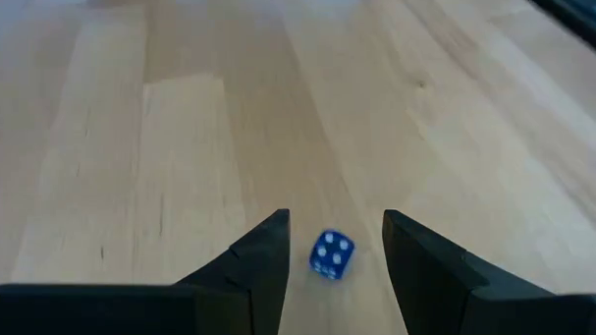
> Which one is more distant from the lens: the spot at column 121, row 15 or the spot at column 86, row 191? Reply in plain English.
It's the spot at column 121, row 15.
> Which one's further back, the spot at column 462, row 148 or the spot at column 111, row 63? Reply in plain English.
Probably the spot at column 111, row 63.
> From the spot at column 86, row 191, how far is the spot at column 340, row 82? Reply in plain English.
Roughly 14.9 centimetres.
